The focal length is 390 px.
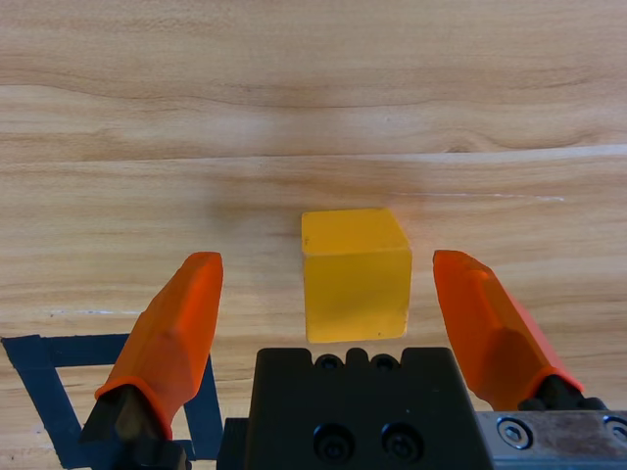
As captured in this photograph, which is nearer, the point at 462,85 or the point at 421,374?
the point at 421,374

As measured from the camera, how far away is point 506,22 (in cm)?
13.7

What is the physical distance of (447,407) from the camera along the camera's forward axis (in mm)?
69

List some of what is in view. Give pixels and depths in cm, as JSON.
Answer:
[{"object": "yellow cube", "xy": [354, 273], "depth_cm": 13.2}]

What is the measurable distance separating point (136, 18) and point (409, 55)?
98mm

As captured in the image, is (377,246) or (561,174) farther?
(561,174)

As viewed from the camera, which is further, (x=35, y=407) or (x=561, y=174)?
(x=35, y=407)

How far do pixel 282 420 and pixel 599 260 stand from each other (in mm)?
187

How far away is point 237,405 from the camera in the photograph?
218 millimetres

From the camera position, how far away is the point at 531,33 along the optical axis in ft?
0.46

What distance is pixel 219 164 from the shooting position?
0.512ft

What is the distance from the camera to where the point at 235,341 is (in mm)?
197

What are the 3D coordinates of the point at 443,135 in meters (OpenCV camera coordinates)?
(0.052, -0.043, 0.154)

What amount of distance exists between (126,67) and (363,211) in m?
0.11

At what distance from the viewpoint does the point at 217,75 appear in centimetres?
14.1

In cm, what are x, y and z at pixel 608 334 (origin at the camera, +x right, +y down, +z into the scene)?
(16.0, 4.9, 20.6)

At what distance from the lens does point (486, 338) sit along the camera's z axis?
10.8cm

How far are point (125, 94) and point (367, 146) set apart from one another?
9.5 cm
